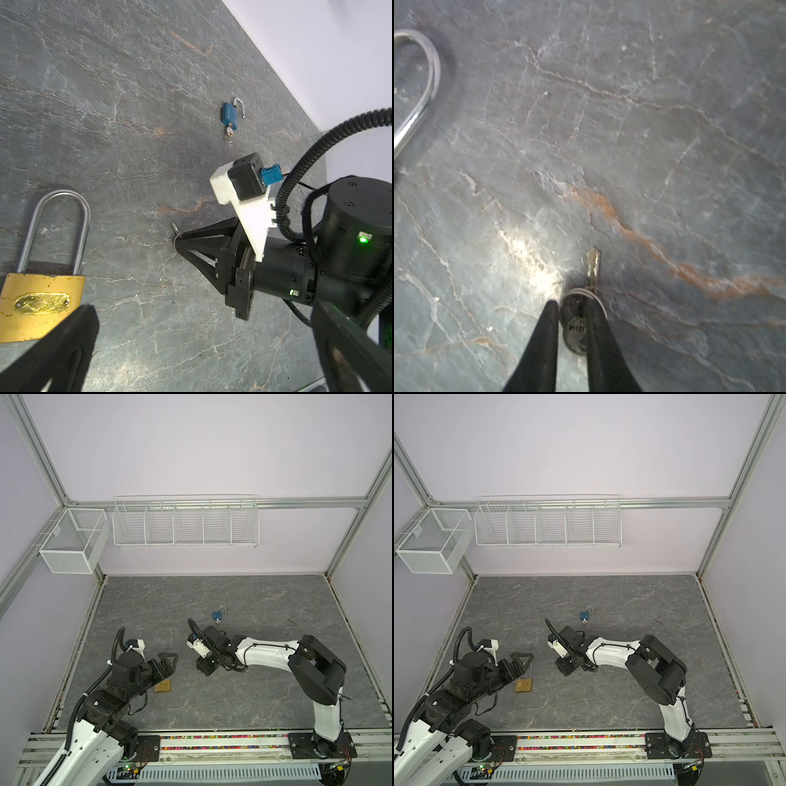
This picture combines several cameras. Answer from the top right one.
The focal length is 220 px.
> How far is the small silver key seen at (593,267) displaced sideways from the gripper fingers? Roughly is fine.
I need to move sideways to line up with the small silver key seen at (593,267), and the move is 1 cm right.
